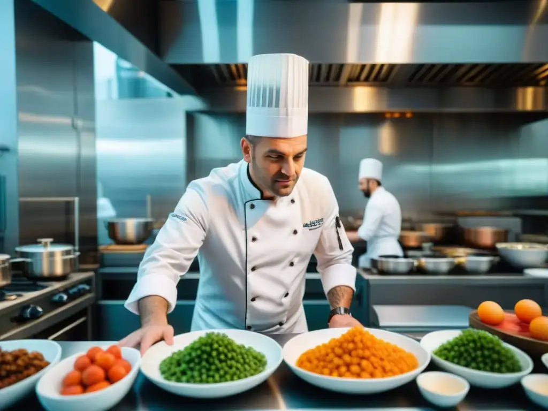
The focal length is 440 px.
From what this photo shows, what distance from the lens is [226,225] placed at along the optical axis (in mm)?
1777

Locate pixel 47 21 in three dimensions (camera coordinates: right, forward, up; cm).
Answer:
(-151, 297, 123)

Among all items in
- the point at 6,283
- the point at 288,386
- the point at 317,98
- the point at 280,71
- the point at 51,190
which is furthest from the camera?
the point at 317,98

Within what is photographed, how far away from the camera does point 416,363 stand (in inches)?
42.3

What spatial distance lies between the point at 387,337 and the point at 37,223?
8.03 feet

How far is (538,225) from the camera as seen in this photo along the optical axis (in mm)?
4547

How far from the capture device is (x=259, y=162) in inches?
59.8

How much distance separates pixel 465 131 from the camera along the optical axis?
4.58 metres

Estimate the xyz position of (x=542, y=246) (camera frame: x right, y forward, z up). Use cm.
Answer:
(205, 339, -32)

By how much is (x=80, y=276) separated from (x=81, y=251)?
1.52 feet

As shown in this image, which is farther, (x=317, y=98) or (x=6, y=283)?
(x=317, y=98)

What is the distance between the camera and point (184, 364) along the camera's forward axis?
0.99 metres

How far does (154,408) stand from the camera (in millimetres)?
947

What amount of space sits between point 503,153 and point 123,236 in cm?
384

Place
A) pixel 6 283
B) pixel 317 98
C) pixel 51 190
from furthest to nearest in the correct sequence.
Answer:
1. pixel 317 98
2. pixel 51 190
3. pixel 6 283

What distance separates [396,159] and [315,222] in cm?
297

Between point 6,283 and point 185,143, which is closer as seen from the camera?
point 6,283

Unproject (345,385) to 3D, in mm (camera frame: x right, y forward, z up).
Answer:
(152, 946, -384)

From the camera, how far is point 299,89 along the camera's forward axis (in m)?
1.62

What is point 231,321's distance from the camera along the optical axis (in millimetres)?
1844

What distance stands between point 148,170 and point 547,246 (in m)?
3.65

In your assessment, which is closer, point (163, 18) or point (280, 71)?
point (280, 71)

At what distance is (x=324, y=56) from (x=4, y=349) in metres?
2.24
